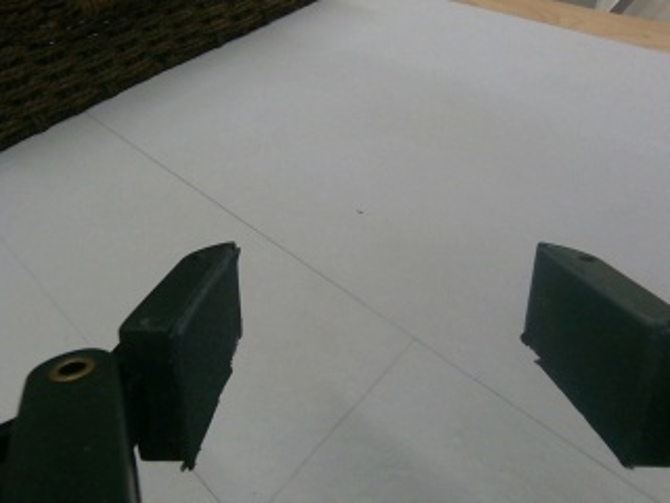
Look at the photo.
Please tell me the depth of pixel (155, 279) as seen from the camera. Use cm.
22.0 cm.
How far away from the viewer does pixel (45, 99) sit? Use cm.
30.4 cm.
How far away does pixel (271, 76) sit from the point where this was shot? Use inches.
13.3 in.
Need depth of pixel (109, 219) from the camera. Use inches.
9.9 in.
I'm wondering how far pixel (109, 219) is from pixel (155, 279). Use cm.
5.8 cm.
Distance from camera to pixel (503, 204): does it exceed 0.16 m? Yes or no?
Yes.
